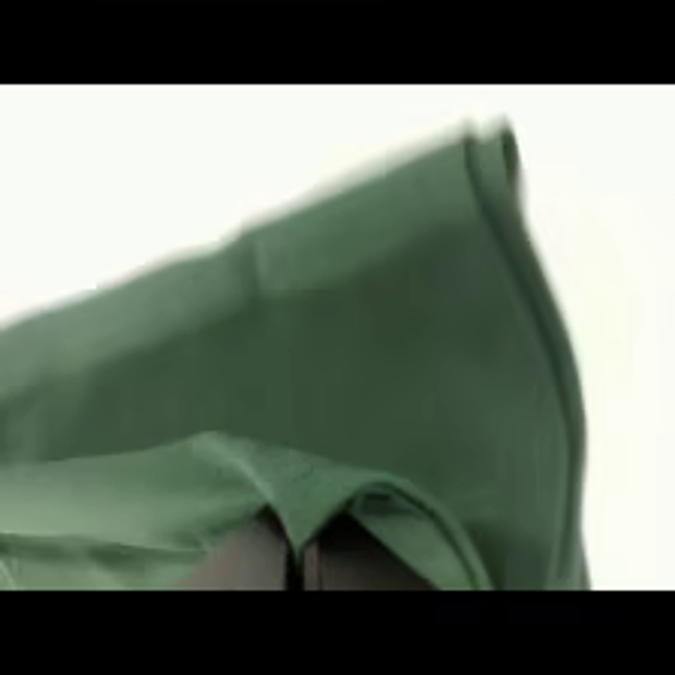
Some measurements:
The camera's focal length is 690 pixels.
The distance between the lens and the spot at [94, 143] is 12 inches.
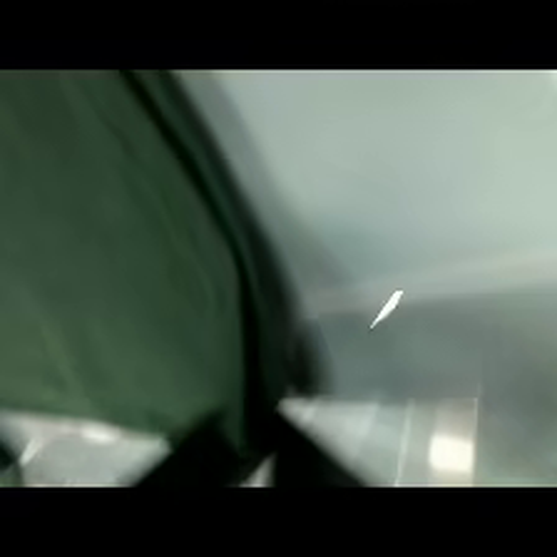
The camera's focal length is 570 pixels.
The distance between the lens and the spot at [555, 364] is 5 inches.
